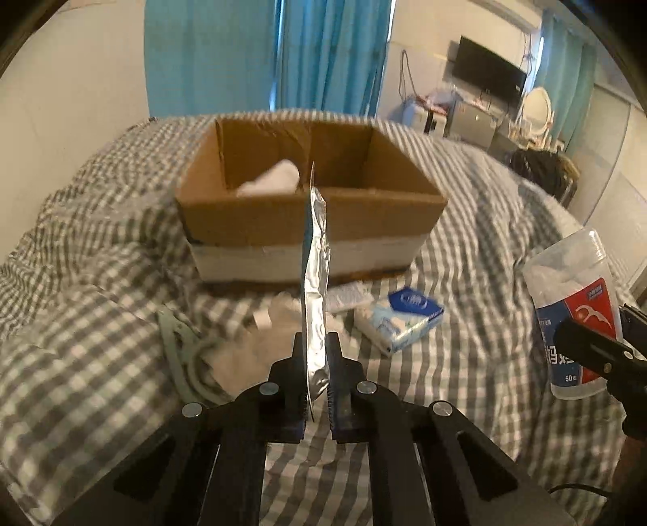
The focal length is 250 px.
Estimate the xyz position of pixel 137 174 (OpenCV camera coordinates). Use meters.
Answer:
(-0.319, -0.185, 0.337)

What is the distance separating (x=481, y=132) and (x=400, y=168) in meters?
1.930

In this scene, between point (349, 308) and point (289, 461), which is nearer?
point (289, 461)

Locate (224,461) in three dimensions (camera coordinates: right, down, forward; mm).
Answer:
(-22, 46, 46)

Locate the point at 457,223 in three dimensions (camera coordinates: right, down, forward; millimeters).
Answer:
(215, -80, 324)

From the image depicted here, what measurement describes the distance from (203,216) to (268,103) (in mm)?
2221

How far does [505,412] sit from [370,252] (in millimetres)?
212

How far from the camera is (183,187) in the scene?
15.0 cm

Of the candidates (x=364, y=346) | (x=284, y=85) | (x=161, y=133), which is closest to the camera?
(x=364, y=346)

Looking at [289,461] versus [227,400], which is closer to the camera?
[289,461]

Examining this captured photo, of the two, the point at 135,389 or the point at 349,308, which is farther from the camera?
the point at 349,308

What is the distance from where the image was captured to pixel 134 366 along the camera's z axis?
0.459 ft

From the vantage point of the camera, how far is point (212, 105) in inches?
38.16

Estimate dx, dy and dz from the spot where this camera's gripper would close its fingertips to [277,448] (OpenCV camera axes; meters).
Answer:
(-0.026, 0.086, 0.014)

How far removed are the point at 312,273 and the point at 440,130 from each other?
1944 mm

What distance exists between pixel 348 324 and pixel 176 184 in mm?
309

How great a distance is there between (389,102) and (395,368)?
2.254 m

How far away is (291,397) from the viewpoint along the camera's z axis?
7.5cm

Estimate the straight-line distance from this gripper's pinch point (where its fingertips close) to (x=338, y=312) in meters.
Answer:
0.098

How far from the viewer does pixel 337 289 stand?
238 millimetres

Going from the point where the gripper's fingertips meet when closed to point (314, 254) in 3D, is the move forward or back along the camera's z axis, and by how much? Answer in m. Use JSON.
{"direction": "back", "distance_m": 0.040}

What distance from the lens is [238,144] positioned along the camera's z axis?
274mm

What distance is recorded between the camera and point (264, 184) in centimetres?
23.9

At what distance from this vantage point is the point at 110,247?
215 millimetres

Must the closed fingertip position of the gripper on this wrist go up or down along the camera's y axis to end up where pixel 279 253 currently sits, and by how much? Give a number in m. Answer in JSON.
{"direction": "up", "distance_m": 0.053}

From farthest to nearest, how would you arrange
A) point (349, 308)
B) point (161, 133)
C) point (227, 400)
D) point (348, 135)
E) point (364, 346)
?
point (161, 133)
point (348, 135)
point (349, 308)
point (364, 346)
point (227, 400)

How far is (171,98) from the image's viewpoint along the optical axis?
26.43 inches
